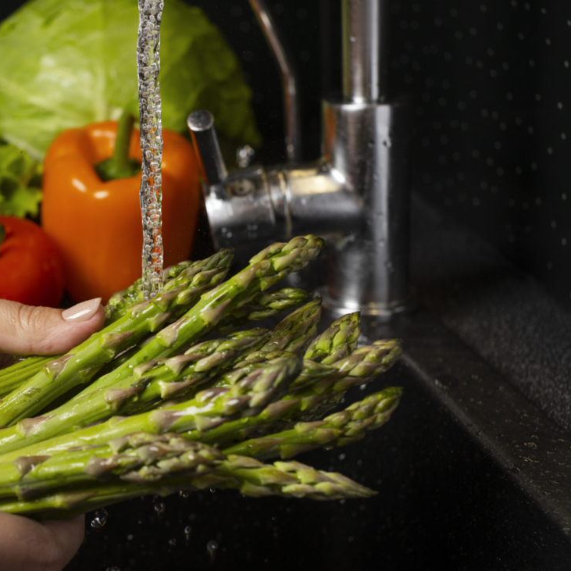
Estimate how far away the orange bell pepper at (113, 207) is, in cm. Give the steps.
Endpoints: (104, 120), (104, 301)
Physical size ≈ 8.8 cm
Size in pixels = 301 - 120 = 181 px
Focal length ≈ 1910 px
Distance from the camera = focal length · physical size / size in pixels = 1910 · 8.8 / 181 = 92.9 cm
